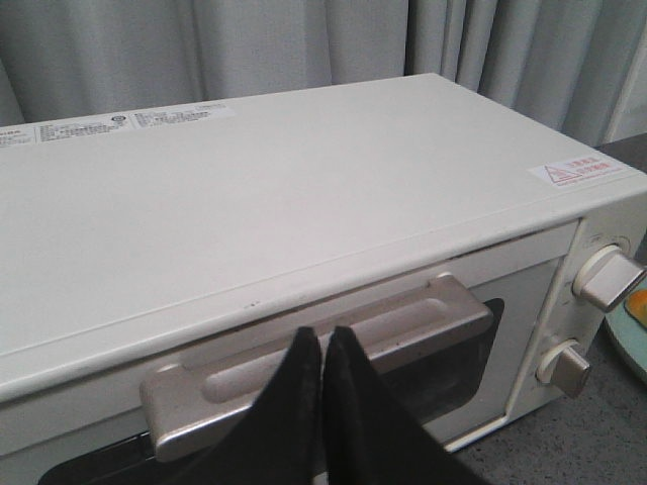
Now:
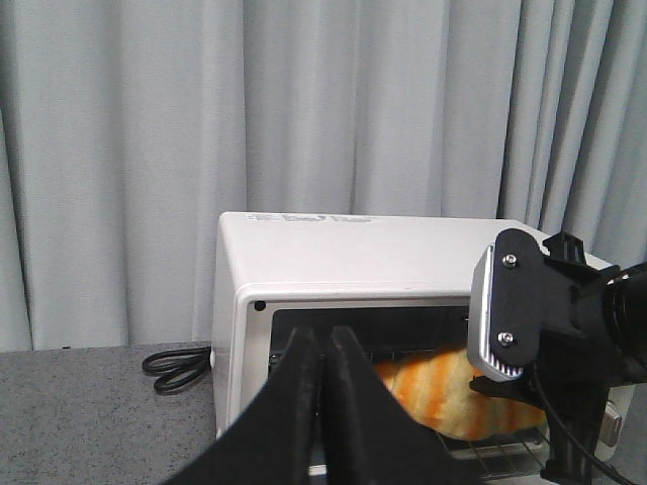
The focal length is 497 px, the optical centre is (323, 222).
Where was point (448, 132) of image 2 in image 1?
out of view
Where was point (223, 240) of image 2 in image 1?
out of view
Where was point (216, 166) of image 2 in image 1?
out of view
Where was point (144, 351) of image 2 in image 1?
out of view
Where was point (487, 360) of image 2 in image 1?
moved
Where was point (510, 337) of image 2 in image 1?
moved
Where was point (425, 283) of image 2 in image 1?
[287, 278]
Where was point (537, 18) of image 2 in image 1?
out of view
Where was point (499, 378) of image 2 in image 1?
moved
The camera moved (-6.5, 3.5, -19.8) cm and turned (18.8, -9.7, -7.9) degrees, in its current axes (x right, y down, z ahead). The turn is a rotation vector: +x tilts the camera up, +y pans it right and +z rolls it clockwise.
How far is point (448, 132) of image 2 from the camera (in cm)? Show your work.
Same point in image 1: out of view, so can't triangulate
Depth ≈ 71.3 cm
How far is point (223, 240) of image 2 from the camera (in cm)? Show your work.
Same point in image 1: out of view, so can't triangulate
Depth ≈ 44.1 cm
